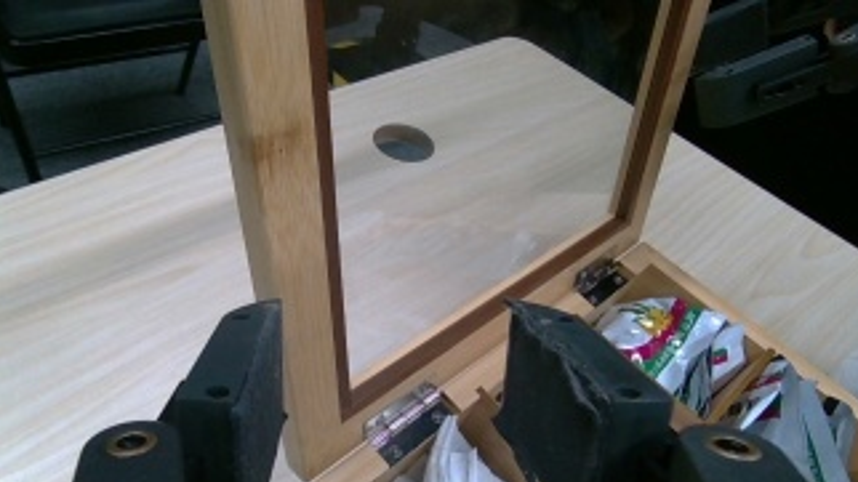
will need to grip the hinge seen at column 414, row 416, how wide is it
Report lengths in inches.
0.7 in
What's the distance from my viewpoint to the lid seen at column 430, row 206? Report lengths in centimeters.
19.2 cm
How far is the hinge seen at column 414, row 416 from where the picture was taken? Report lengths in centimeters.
22.4 cm
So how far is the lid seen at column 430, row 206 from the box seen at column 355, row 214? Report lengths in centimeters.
3.5 cm
